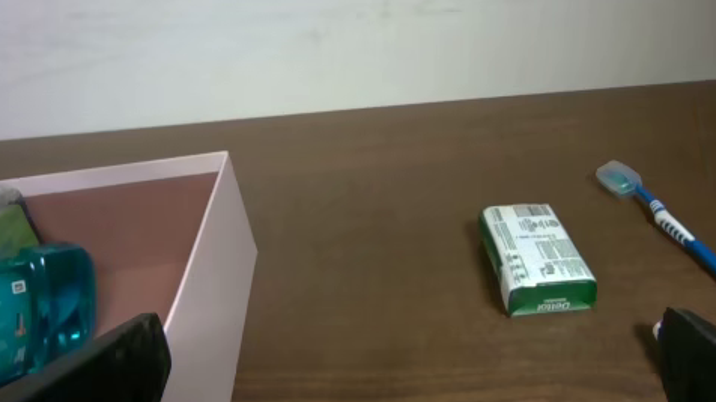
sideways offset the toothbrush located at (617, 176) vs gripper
18.7 centimeters right

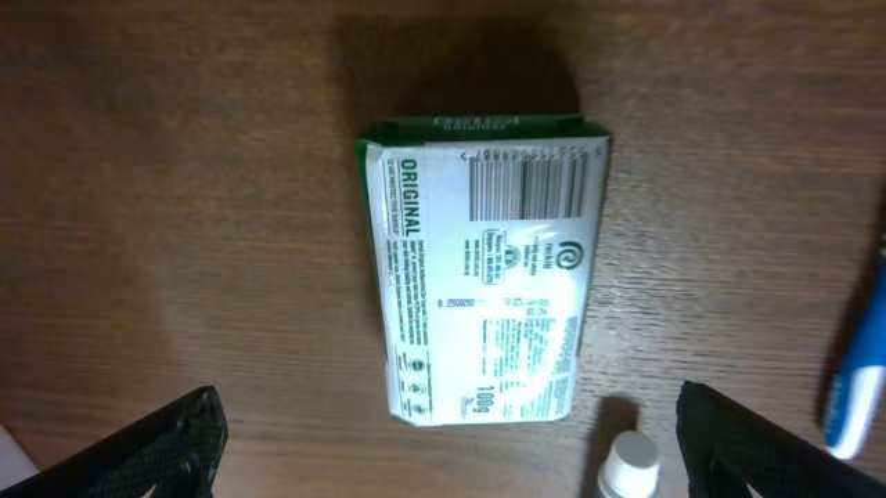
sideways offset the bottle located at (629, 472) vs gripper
6.7 centimeters right

